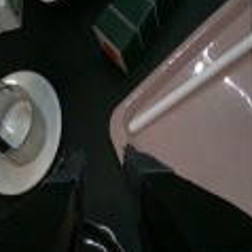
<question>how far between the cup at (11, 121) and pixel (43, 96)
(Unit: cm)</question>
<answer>About 4.2 centimeters</answer>
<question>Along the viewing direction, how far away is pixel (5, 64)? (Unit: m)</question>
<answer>About 0.376 meters</answer>
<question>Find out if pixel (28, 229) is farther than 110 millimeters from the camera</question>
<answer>No</answer>
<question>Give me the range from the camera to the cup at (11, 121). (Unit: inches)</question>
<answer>About 13.8 inches</answer>
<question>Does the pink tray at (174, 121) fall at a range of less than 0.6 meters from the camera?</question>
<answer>Yes</answer>
